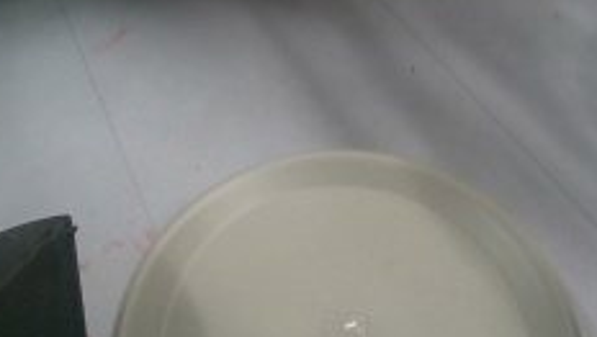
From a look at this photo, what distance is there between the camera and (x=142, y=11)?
7.13 inches

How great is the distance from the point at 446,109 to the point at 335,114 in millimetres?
30

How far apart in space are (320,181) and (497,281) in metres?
0.047

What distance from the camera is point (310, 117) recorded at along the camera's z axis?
15.2 cm

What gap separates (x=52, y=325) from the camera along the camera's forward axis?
0.076 m

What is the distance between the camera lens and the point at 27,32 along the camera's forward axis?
177 mm

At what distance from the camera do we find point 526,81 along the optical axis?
158 millimetres

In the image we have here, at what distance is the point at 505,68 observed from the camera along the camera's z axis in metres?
0.162

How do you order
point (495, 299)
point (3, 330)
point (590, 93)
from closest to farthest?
point (3, 330), point (495, 299), point (590, 93)

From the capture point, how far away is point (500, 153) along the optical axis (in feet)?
0.469

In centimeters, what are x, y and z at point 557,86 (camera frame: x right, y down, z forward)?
(7.2, -2.3, 15.7)

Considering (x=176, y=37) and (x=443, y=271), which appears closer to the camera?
(x=443, y=271)

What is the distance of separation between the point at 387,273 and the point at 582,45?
98mm

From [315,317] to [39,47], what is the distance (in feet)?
0.394

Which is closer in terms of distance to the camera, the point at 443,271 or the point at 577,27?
the point at 443,271

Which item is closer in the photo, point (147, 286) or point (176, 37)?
point (147, 286)

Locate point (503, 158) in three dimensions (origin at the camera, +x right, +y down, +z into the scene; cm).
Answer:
(5.2, -0.2, 14.2)

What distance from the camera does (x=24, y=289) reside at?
70mm

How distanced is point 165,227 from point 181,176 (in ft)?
0.055

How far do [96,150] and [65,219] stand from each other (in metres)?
0.068

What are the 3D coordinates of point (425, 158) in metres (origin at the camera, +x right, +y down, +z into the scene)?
(0.032, -0.002, 0.143)

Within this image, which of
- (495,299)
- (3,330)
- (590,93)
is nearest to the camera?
(3,330)

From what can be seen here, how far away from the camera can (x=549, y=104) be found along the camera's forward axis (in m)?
0.153
